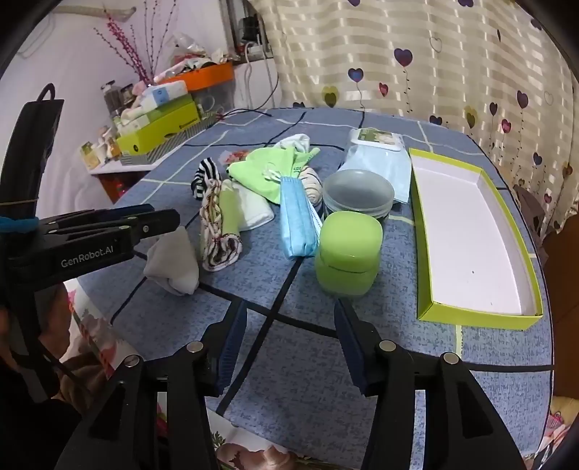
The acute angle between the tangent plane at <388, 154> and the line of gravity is 56 degrees.
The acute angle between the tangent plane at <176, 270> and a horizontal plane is 35 degrees.
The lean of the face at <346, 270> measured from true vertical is 5 degrees.
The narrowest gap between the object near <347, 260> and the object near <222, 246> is 75 millimetres.
